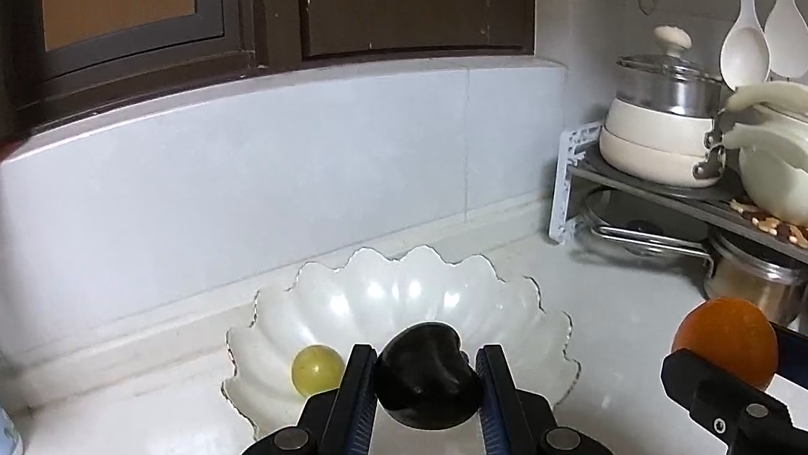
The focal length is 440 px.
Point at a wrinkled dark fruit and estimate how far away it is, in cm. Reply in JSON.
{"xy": [424, 379], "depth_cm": 10.3}
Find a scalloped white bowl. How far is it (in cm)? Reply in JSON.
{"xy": [361, 302], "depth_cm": 44.1}
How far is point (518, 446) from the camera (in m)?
0.08
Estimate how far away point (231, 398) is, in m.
0.27
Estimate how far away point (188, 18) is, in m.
0.40
